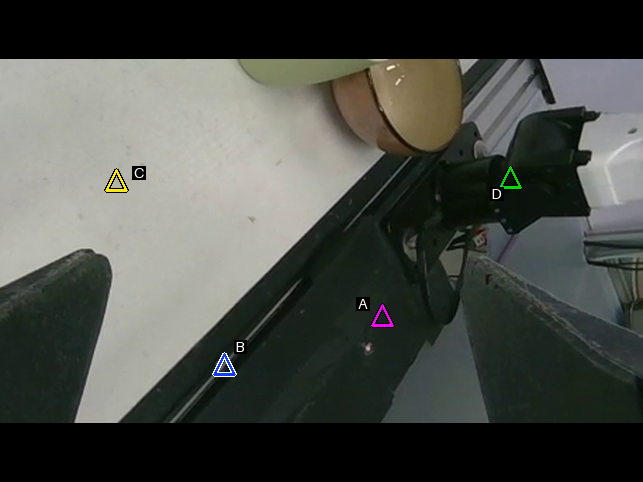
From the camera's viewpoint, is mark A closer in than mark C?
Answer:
No
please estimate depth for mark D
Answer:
505 mm
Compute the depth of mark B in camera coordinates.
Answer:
403 mm
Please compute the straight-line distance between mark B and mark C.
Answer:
138 mm
